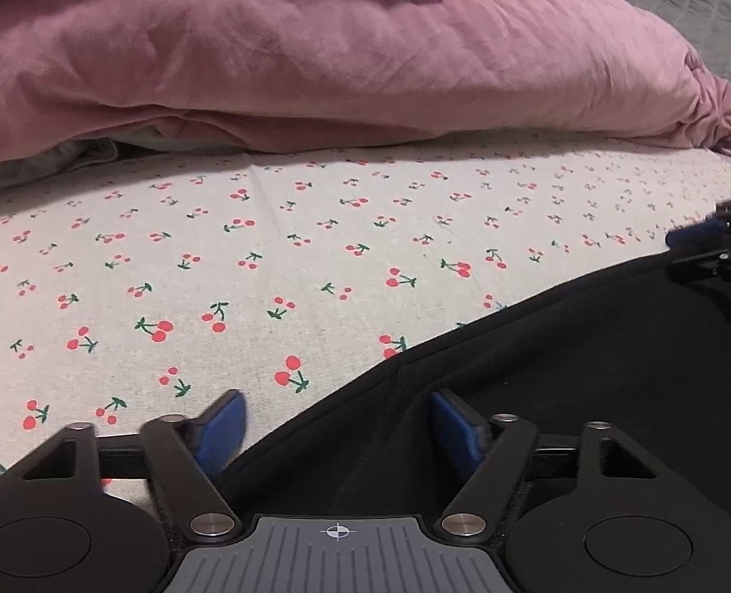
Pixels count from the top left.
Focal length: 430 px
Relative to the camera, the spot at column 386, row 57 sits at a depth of 28 centimeters.
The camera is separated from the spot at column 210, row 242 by 21 centimeters.
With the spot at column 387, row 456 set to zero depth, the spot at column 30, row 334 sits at 2 centimeters.
